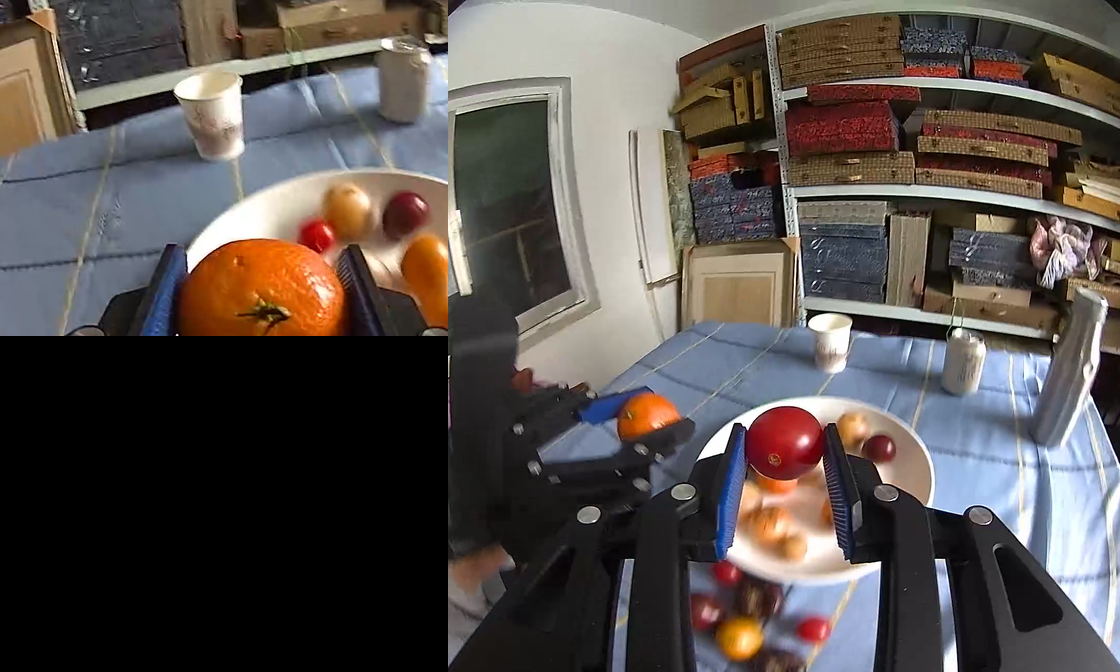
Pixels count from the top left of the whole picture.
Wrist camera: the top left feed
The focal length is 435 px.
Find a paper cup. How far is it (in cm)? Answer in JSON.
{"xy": [209, 113], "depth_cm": 45.4}
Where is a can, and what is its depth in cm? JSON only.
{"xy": [403, 82], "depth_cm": 47.3}
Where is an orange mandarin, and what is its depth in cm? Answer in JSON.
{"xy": [266, 324], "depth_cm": 8.9}
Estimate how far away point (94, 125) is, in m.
1.397
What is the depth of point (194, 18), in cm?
128.6
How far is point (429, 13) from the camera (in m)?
1.330
